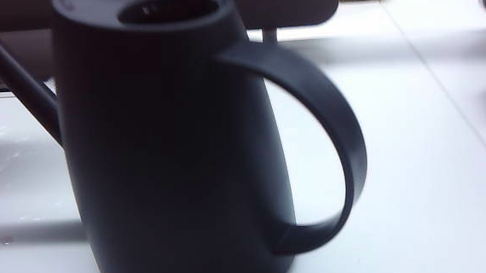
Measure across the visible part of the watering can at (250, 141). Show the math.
True size: about 15.0 cm
Opposite edges: (67, 162), (361, 129)
Apparent size = sqrt((361 - 67)^2 + (162 - 129)^2) = 296 px
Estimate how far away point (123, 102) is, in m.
0.168
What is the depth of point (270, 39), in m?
0.600
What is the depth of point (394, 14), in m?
0.665
